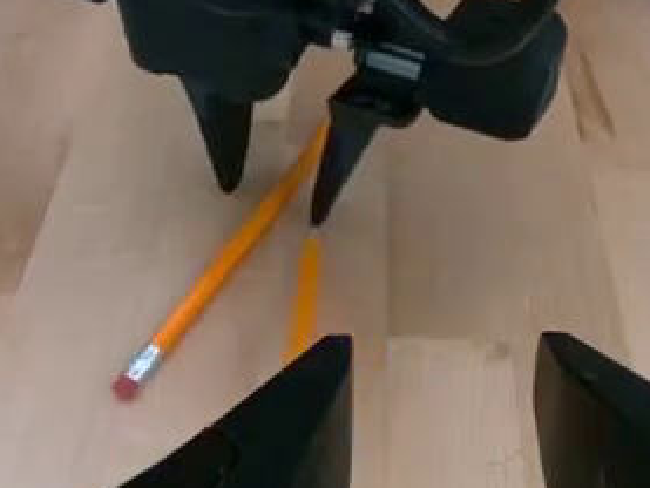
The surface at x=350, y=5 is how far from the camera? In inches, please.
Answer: Estimated at 9.6 in.
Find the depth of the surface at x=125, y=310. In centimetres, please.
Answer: Roughly 29.0 cm from the viewpoint.
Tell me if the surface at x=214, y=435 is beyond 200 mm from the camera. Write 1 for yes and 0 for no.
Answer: 0
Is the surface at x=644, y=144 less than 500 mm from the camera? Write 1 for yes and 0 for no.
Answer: 1
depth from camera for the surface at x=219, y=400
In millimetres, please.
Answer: It's about 268 mm away.
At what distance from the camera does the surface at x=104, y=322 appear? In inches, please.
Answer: Roughly 11.3 in from the viewpoint.
